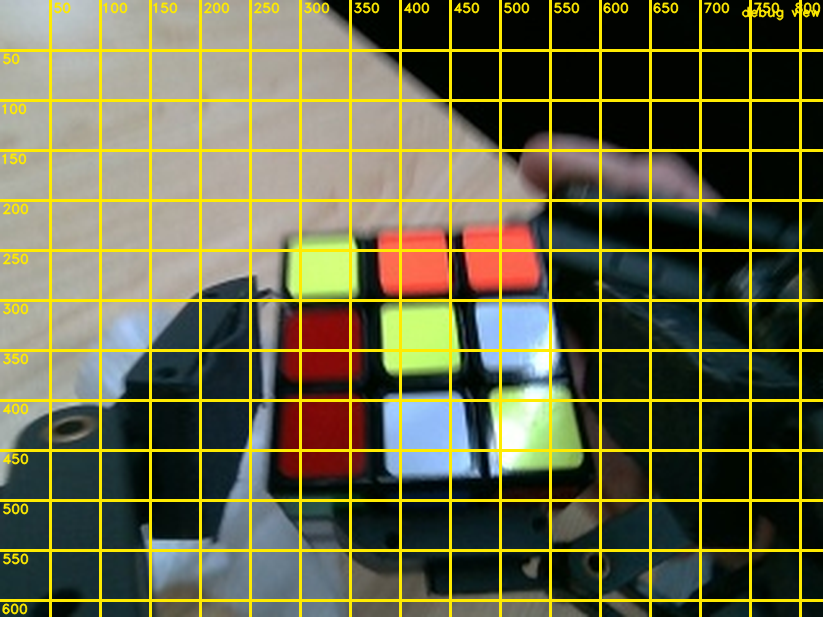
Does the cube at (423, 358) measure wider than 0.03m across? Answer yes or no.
yes

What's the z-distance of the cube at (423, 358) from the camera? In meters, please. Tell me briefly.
The depth of the cube at (423, 358) is 0.107m.

